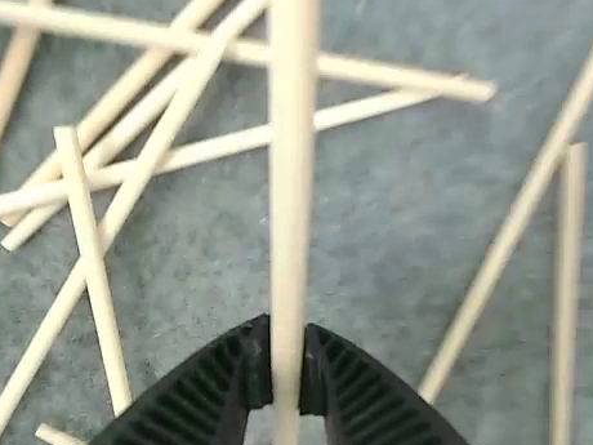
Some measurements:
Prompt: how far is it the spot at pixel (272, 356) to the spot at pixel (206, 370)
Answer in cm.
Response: approx. 1.6 centimeters

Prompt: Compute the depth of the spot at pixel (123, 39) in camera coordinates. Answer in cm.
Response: approx. 16.9 centimeters

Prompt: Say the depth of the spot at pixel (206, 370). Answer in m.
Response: approx. 0.115 meters

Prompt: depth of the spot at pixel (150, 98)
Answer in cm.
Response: approx. 17.3 centimeters

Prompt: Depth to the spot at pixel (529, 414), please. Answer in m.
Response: approx. 0.217 meters

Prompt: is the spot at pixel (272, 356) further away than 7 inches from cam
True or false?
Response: false

